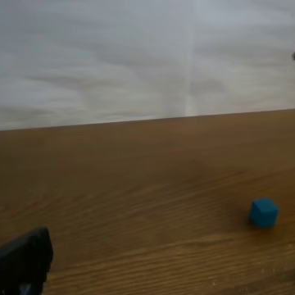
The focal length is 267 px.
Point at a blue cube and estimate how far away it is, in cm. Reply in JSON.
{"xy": [264, 212], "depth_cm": 35.1}
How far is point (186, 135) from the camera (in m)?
0.593
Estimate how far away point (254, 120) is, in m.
0.701
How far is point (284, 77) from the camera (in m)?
0.727
